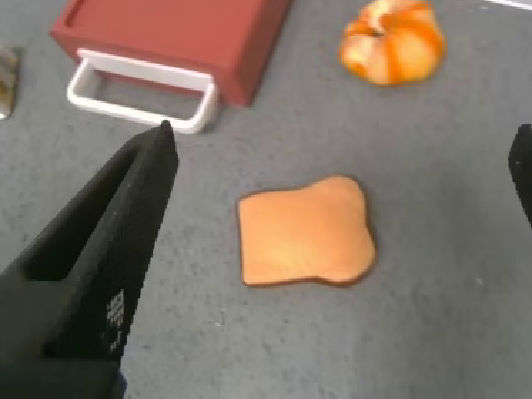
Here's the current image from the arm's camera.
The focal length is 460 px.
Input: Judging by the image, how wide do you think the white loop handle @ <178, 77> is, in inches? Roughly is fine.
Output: Approximately 2 in.
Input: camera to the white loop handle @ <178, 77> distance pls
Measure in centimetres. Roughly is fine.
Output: Approximately 45 cm.
